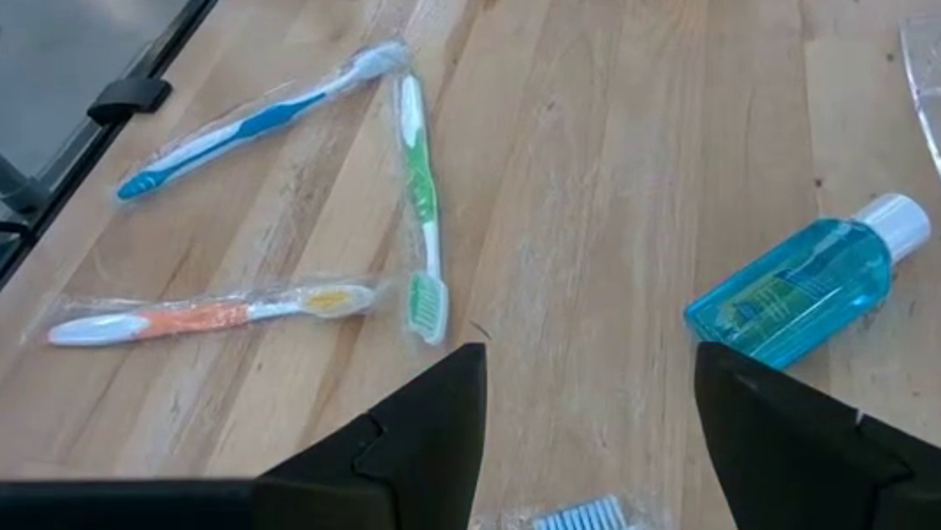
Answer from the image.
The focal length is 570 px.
lateral correction for the small teal bottle at (788, 300): right
TCP to the toothbrush at (379, 58) along tool axis: 273 mm
tool-frame planar fingertip move to the toothbrush at (379, 58): left by 107 mm / up by 53 mm
fingertip-to-white cap lateral offset: right by 116 mm
forward gap from the gripper tips along the tool axis to the white cap: 97 mm
